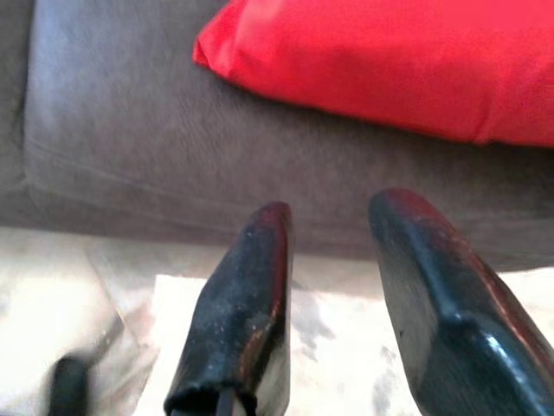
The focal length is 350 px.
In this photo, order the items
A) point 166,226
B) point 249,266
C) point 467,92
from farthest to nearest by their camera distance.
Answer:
point 166,226 → point 467,92 → point 249,266

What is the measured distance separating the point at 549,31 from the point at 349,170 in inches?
5.92

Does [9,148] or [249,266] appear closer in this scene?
[249,266]

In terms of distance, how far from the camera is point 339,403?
24.87 inches

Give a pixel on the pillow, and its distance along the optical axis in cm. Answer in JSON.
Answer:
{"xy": [389, 61], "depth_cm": 19.7}

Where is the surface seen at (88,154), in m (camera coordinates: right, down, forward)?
(-0.156, -0.037, 0.287)

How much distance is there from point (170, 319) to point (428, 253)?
661 mm

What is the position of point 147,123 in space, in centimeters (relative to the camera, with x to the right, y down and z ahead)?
(-10.4, -6.0, 27.7)

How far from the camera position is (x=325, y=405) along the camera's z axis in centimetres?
63.0

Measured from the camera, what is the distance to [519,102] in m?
0.194

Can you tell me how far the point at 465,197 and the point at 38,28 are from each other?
0.378 metres

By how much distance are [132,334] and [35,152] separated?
1.491 feet

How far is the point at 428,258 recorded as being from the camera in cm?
6.3

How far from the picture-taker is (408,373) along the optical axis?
0.236 feet

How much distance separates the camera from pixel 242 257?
0.215 feet

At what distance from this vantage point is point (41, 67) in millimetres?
277

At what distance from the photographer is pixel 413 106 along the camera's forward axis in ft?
0.708

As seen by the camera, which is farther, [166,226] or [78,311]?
[78,311]
